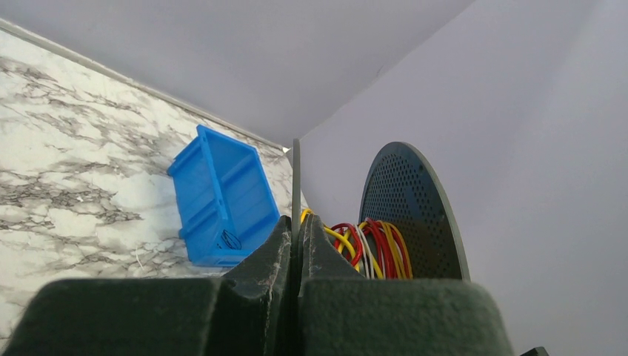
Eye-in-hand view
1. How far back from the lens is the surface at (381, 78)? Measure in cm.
101.1 cm.
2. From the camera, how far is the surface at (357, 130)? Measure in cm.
102.5 cm.
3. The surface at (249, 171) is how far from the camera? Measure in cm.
69.0 cm.
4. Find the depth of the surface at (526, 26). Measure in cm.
80.6 cm.
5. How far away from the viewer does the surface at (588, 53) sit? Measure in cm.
72.3 cm.
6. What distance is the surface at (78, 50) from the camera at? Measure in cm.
61.0 cm.
